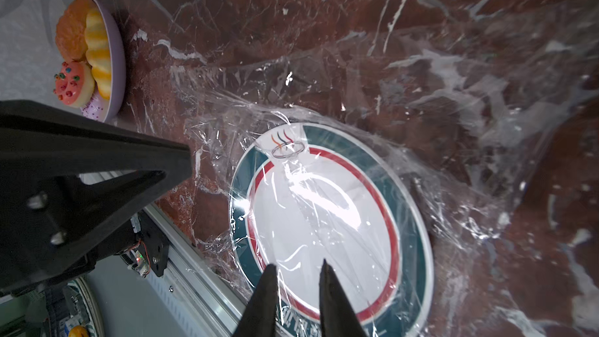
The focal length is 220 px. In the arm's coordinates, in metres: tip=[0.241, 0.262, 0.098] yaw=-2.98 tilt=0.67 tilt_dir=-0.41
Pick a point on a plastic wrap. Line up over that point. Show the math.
Plastic wrap: at (449, 95)
Where the gripper would land: (362, 207)
Offset right in the image ~ 0.049 m
Offset up in the image ~ 0.075 m
Image right, in the arm's axes = (cos(yaw), sin(yaw)) = (cos(-2.98), sin(-2.98)) = (-0.987, -0.161)
Image up, in the arm's axes = (-sin(yaw), cos(yaw)) = (0.161, -0.987)
Move = offset right * image right + offset up * image up = 0.049 * (-0.987, -0.161) + 0.075 * (0.161, -0.987) = (-0.036, -0.082) m
Goal = tip + move = (0.241, 0.262) + (-0.036, -0.082) = (0.205, 0.180) m
Distance to move = sqrt((-0.036)**2 + (-0.082)**2) = 0.090 m
Lined up before moving (within 0.02 m)? 0.090 >= 0.02, so no
